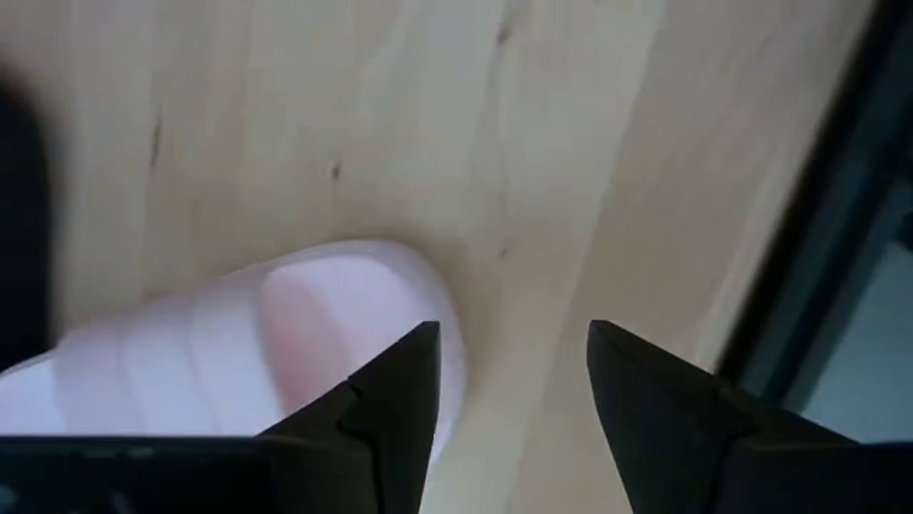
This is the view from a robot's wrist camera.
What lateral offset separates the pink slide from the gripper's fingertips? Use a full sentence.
Measured sideways from the fingers, the position of the pink slide is 91 mm left.

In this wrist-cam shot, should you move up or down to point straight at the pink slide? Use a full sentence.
As shown by the wrist cam, the gripper reaches the pink slide in aim by moving down.

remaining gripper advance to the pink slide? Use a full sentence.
For the fingertips to be even with the pink slide, the arm must advance 27 mm.

